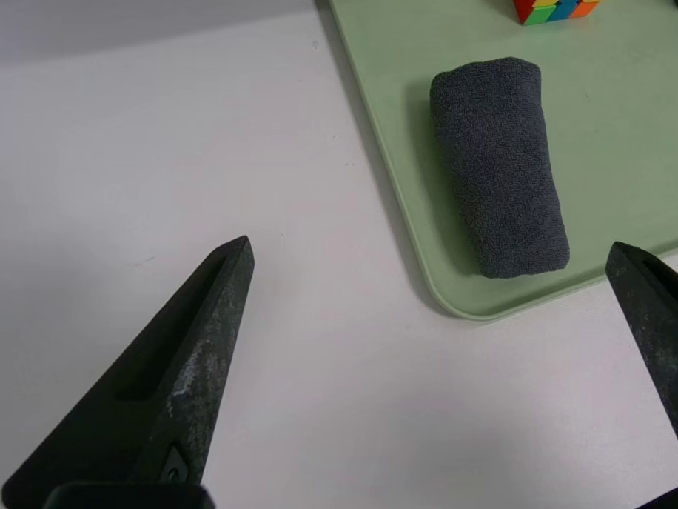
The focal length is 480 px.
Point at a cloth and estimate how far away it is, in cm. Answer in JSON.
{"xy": [499, 167], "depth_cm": 26.2}
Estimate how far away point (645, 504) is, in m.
0.297
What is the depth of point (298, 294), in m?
0.277
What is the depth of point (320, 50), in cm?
30.6
